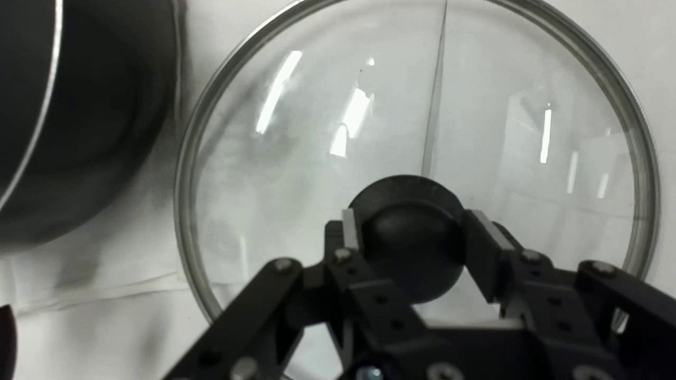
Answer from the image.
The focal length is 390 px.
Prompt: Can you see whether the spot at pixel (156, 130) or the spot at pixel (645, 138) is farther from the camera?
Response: The spot at pixel (156, 130), I'd say.

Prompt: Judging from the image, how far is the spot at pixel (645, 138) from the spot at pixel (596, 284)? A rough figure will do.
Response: They're about 11 cm apart.

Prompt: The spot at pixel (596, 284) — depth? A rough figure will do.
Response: Looks like 11 cm.

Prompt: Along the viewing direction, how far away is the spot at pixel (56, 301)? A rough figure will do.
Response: Close to 26 cm.

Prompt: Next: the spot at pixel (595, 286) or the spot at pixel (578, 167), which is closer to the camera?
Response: The spot at pixel (595, 286) is closer to the camera.

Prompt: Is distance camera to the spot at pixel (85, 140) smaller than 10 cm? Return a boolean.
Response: False

